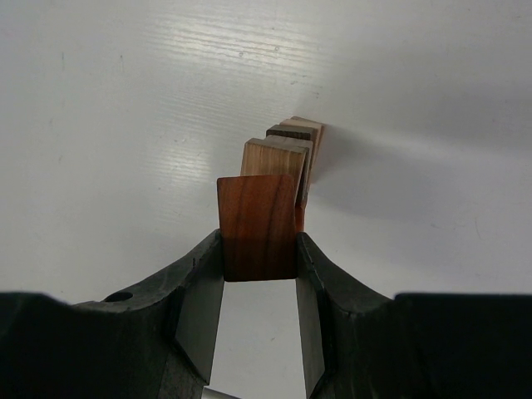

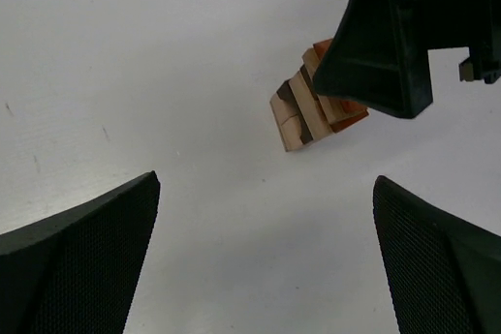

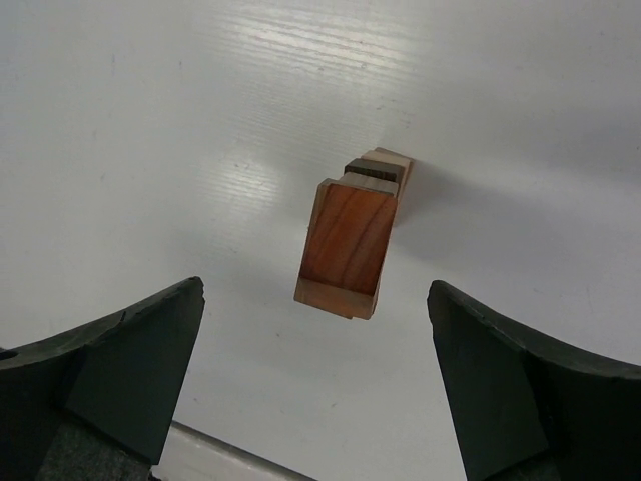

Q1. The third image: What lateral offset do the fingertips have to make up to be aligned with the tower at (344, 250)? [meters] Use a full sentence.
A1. To line the gripper up with the tower at (344, 250), it needs to move 0.012 m to the right.

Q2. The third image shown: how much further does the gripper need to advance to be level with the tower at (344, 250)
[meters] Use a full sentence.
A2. Along where the gripper points, the separation between its tips and the tower at (344, 250) is 0.028 m.

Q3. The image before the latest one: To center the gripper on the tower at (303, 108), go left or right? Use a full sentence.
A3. With respect to the fingers, the tower at (303, 108) is located on the right.

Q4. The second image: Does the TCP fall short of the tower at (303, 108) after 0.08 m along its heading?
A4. yes

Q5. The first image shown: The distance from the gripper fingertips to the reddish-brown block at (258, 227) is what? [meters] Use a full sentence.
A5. The distance from the fingertips to the reddish-brown block at (258, 227) is 0.020 m.

